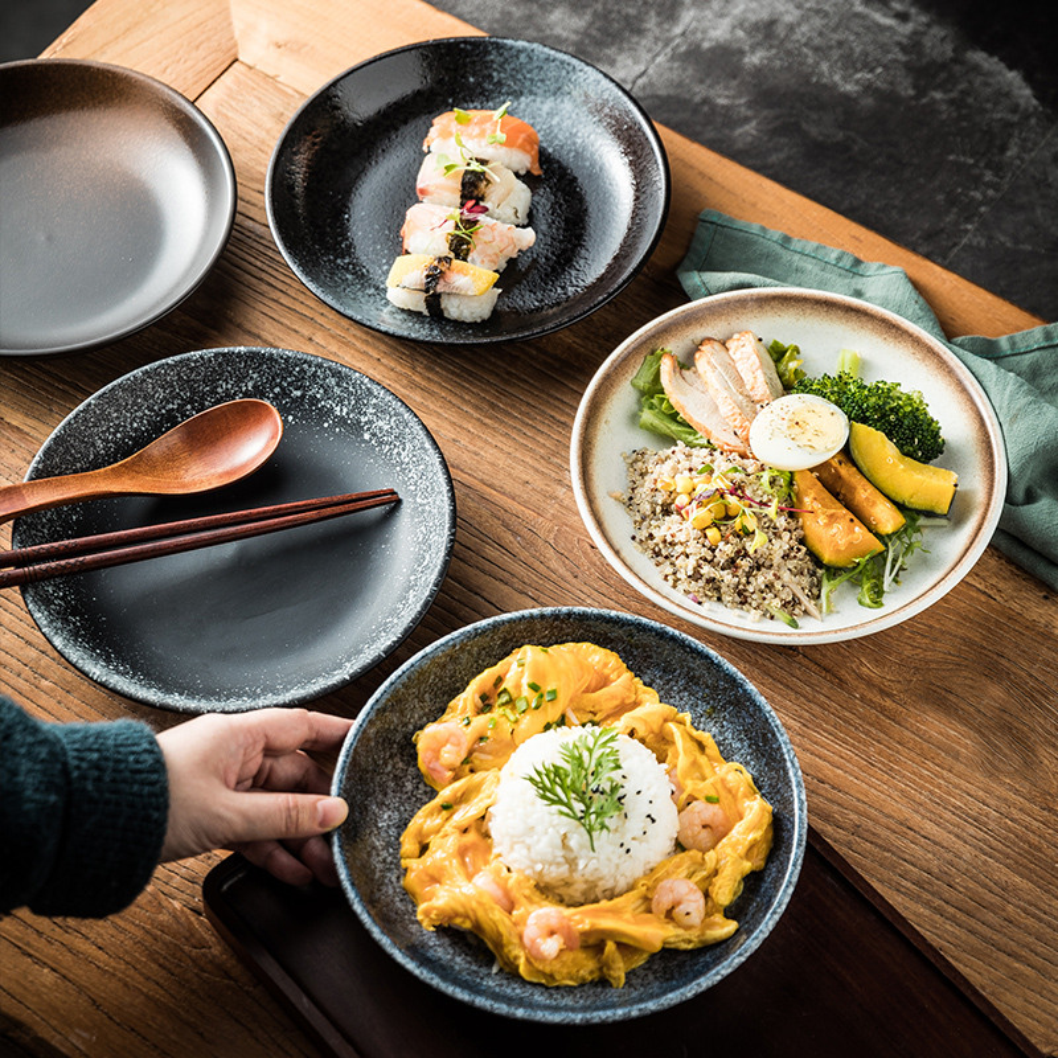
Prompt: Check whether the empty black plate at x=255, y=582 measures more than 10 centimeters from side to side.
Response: yes

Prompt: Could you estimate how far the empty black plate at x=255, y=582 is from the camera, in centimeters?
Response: Depth: 75.1 centimeters.

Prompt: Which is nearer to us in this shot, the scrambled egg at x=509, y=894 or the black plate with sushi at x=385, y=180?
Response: The nearer one is the scrambled egg.

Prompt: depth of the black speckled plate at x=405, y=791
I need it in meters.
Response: That's 0.669 meters.

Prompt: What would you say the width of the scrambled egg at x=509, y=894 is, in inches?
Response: roughly 6.2 inches

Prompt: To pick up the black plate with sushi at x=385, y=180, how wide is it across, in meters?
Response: It measures about 0.244 meters.

